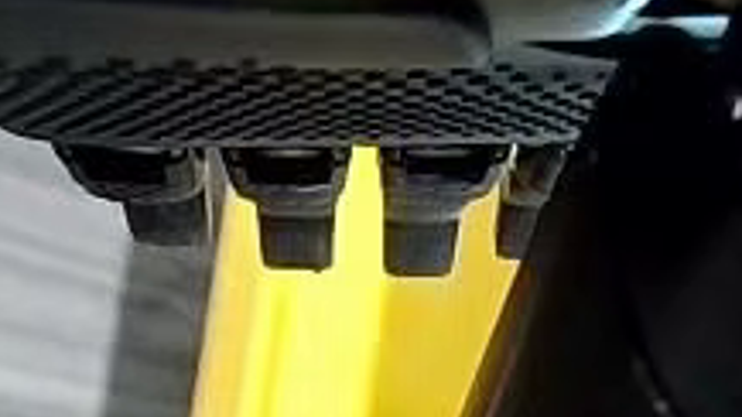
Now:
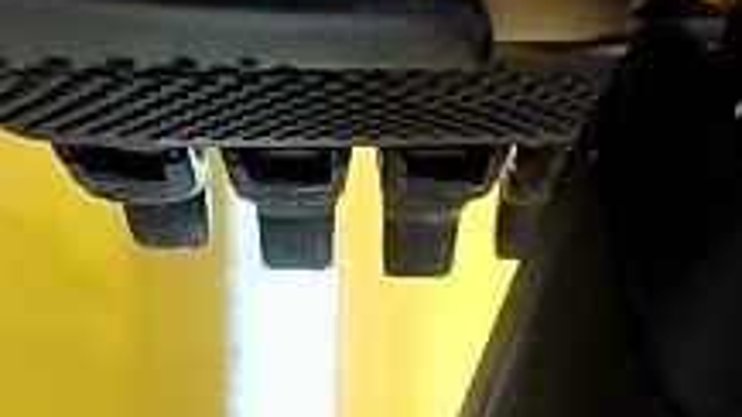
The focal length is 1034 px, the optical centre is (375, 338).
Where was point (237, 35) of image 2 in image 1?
on the gripper
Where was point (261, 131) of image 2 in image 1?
on the gripper
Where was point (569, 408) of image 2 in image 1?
on the gripper
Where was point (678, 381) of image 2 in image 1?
on the gripper
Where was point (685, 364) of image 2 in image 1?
on the gripper
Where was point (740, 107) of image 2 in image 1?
on the gripper
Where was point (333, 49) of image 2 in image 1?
on the gripper
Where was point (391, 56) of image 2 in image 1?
on the gripper
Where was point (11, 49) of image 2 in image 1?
on the gripper
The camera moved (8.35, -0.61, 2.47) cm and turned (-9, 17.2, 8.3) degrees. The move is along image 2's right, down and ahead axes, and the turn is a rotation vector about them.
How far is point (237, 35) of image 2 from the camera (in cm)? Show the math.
Same point in image 1: it moves with the camera, so can't triangulate
Depth by eye: about 6.2 cm
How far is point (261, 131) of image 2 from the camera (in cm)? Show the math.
Same point in image 1: it moves with the camera, so can't triangulate
Depth by eye: about 9.4 cm
